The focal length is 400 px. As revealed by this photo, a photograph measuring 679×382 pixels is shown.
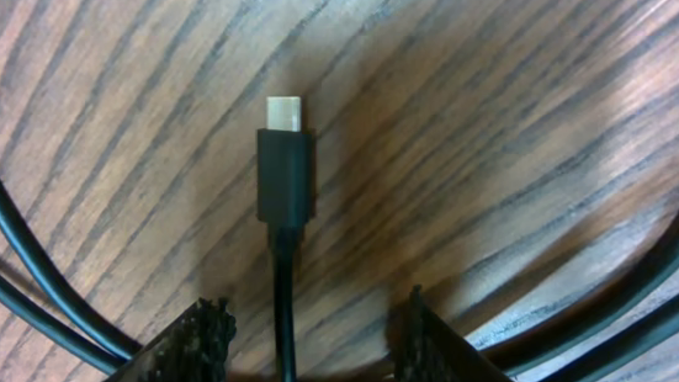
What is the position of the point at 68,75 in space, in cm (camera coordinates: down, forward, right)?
(-2.7, 8.8, -6.3)

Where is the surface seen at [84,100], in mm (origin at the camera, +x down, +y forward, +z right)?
(-21, 90, -60)

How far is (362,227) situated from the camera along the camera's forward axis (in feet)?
0.304

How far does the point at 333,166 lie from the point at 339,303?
0.114 ft

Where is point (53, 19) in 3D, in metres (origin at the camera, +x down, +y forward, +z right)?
(-0.039, 0.085, -0.065)

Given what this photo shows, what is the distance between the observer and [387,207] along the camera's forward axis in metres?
0.091

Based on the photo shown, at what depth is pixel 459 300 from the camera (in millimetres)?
96

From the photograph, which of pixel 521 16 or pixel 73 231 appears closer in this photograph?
pixel 521 16

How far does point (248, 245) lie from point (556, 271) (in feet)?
0.231

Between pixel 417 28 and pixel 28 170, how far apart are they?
100 millimetres

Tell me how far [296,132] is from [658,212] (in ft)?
0.250

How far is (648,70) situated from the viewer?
0.077m

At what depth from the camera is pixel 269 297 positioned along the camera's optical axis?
3.98 inches

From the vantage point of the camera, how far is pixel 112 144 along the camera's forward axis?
0.093m

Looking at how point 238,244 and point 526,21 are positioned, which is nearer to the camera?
point 526,21

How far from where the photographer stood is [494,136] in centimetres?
8.3

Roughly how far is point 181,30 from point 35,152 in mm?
51

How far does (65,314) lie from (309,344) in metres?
0.069

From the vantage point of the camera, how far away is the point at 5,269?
4.24 inches

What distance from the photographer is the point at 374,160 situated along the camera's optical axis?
3.44 inches
